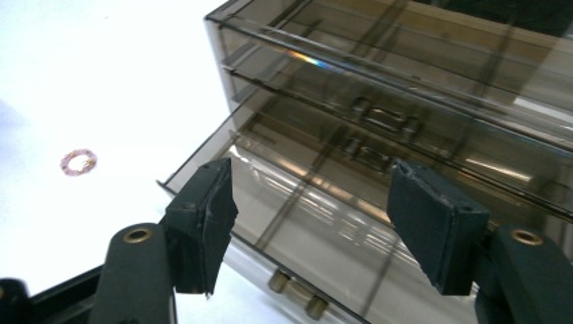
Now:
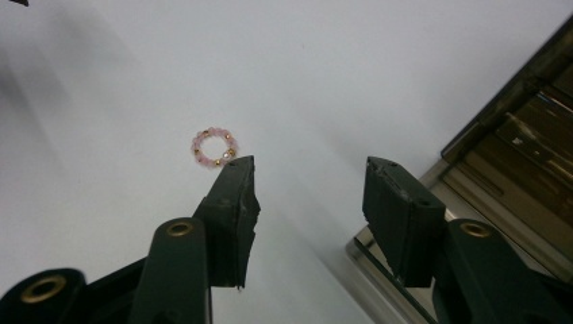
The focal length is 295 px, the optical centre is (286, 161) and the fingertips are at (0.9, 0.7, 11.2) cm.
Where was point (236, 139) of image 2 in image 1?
[95, 153]
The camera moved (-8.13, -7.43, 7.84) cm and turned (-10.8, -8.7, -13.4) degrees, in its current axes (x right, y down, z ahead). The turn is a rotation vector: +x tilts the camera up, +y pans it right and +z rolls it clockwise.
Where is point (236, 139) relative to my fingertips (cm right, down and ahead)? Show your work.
In image 1: (95, 153)
Lens distortion: small
Without the rotation = (95, 153) rotated by (10.8, 8.7, 13.4) degrees = (160, 62)
Parallax in y = 62 - 139 = -77 px
Pixels from centre = 62 - 161 = -99 px
Depth = (focal length · move down - pixels from centre · move ahead) / parallax = (295 · (-7.43) - (-99) · 7.84) / (-77) = (-2191.85 - (-776.16)) / (-77) = -1415.69 / (-77) = 18.4 cm
Right of the camera = (x - centre x) · depth / focal length = (236 - 286) · 18.4 / 295 = -3.1 cm
Down from the camera = (y - centre y) · depth / focal length = (139 - 161) · 18.4 / 295 = -1.4 cm
Offset = (right, down, depth) - fingertips = (-3.1, -1.4, 18.4) - (0.9, 0.7, 11.2) = (-4.0, -2.1, 7.2) cm
Would closing now pinch that exact spot? no
